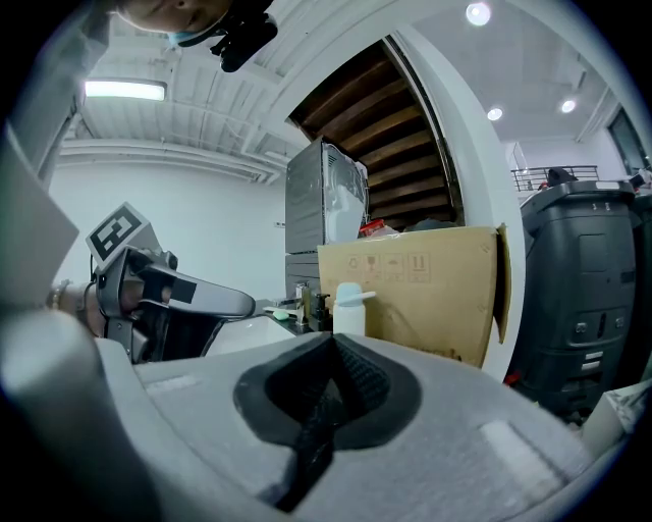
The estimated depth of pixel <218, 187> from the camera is 209.3 centimeters.
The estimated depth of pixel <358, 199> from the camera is 117.4 centimeters.
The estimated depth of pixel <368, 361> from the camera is 7.0 centimeters.
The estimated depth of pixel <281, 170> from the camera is 240.2 centimeters.
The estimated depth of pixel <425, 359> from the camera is 6.2 centimeters.
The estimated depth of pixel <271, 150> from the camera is 204.7 centimeters.
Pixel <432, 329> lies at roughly 30.9 centimeters from the camera.
